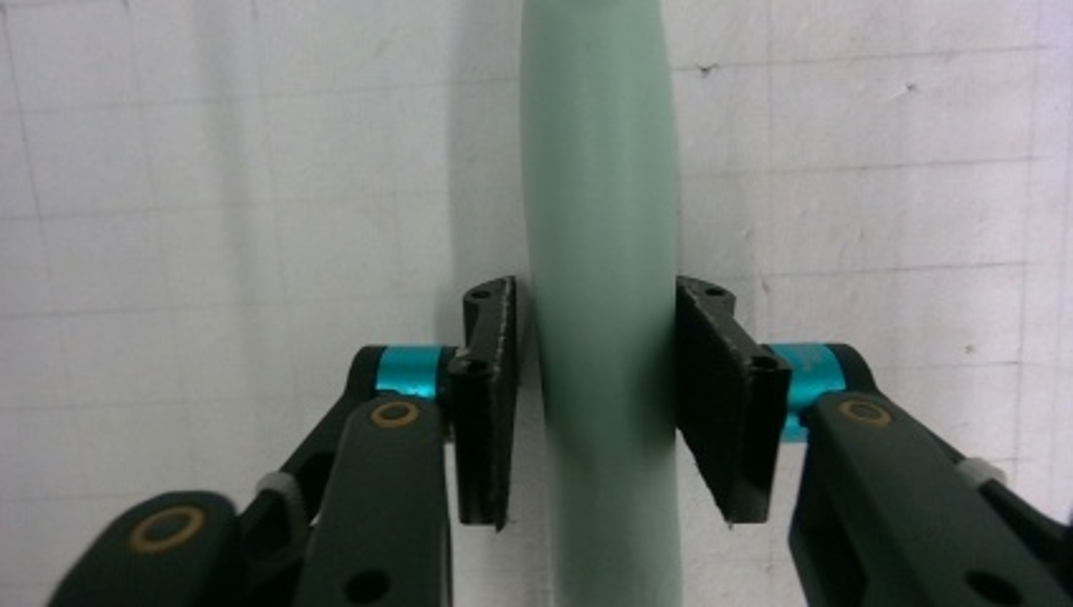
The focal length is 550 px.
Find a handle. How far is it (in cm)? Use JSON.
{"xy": [603, 190], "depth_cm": 7.7}
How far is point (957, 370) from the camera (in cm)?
11.1
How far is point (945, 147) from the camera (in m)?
0.105
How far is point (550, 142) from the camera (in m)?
0.078
